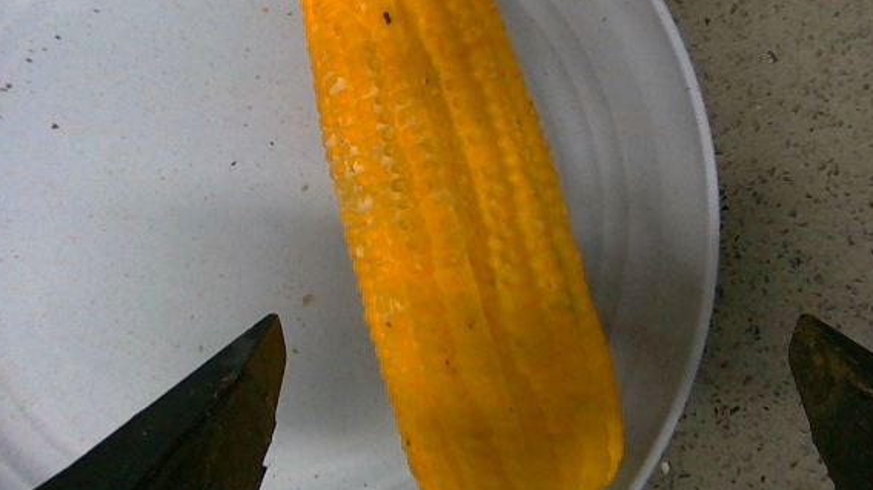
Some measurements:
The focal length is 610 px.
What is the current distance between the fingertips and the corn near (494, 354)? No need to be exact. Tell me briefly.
About 2 cm straight-line.
